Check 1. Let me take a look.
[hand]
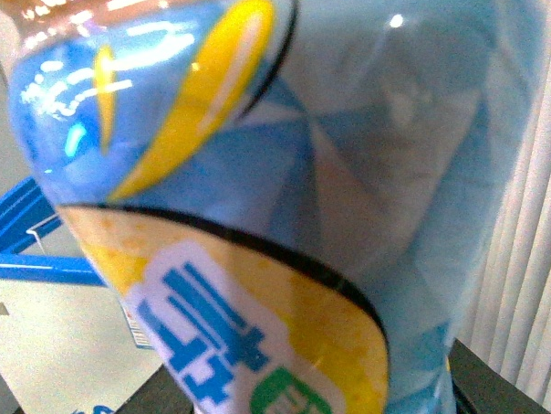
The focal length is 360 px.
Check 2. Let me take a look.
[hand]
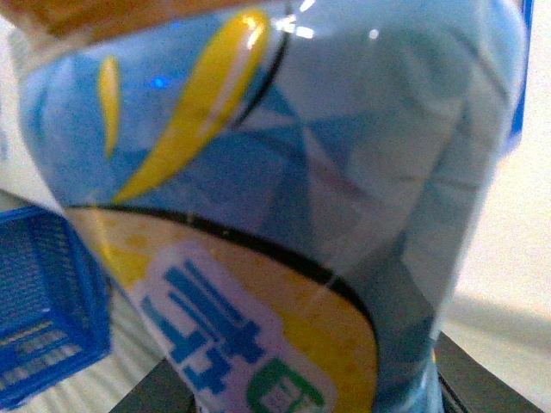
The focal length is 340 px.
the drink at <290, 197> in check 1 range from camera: 57 mm
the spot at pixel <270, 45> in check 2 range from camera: 84 mm
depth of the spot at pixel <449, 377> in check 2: 69 mm
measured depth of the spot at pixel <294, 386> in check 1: 64 mm
